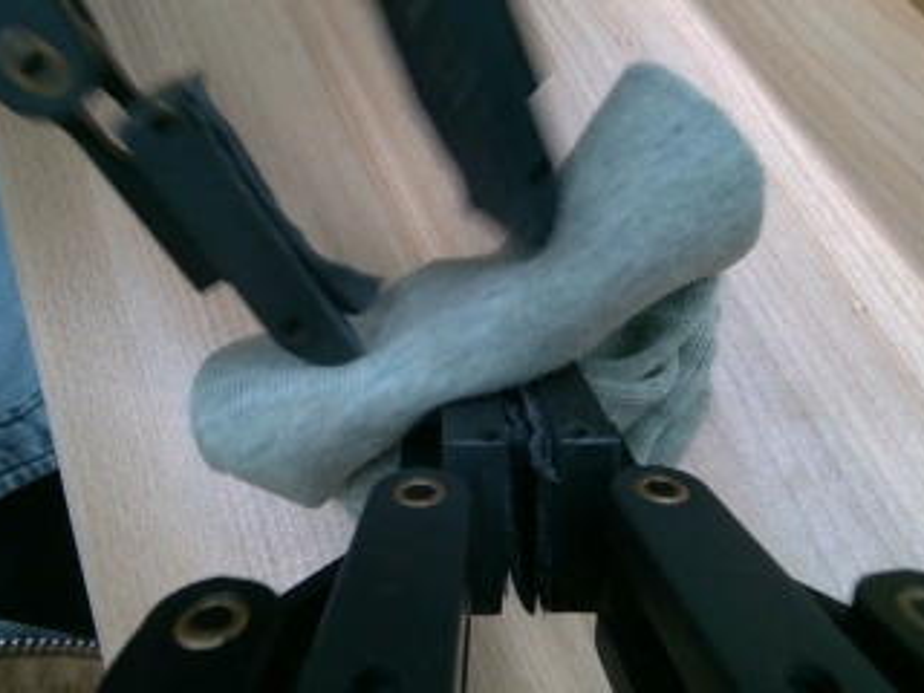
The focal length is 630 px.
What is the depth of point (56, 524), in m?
0.183
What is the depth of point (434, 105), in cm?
8.5
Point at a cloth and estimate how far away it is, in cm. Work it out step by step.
Location: (492, 319)
Edges: (302, 504), (762, 188)
Size in pixels = √((762 − 302)² + (504 − 188)²) = 558 px
True size ≈ 7.1 cm
Distance = focal length × true size ÷ size in pixels = 630 × 7.1 ÷ 558 = 8.0 cm
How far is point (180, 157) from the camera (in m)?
0.068
